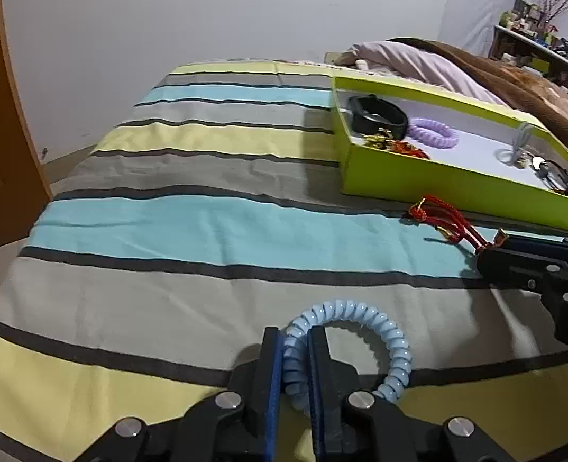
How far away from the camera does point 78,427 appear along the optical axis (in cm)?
8.8

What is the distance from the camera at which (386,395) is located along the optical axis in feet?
0.344

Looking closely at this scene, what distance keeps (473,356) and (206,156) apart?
0.200m

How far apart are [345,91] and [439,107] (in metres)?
0.101

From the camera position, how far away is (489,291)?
5.93 inches

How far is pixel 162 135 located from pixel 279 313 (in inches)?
7.00

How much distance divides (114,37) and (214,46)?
1.252 ft

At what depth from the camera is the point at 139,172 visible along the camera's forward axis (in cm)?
20.0

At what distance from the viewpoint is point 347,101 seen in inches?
11.41

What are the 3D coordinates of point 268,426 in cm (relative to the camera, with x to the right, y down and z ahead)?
(-0.4, 4.7, 6.9)

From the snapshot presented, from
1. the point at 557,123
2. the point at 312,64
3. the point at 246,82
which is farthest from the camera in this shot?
the point at 557,123

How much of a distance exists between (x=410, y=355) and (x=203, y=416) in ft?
0.282

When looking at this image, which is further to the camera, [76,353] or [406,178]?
[406,178]

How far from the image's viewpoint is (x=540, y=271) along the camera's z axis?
0.119 metres

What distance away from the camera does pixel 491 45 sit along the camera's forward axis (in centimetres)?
174.5

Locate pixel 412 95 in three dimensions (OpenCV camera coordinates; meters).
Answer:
(0.127, -0.137, 0.288)

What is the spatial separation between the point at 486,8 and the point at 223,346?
8.213ft

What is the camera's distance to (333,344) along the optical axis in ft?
0.410

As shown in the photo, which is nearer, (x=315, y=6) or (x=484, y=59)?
(x=484, y=59)

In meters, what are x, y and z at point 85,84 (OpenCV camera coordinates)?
(-0.701, -0.527, 0.911)

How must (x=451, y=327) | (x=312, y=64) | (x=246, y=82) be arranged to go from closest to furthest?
(x=451, y=327) < (x=246, y=82) < (x=312, y=64)

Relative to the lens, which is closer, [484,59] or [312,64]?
[312,64]

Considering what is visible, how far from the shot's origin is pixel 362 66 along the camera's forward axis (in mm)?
652
